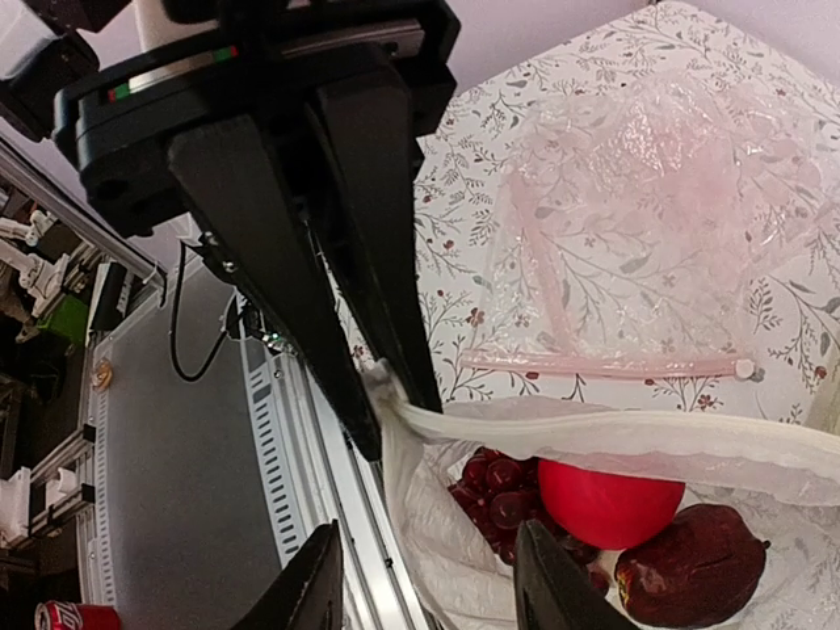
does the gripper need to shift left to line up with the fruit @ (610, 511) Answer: No.
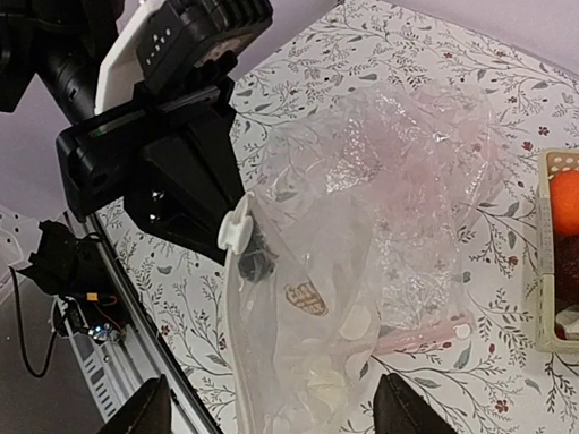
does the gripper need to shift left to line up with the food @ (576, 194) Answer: No.
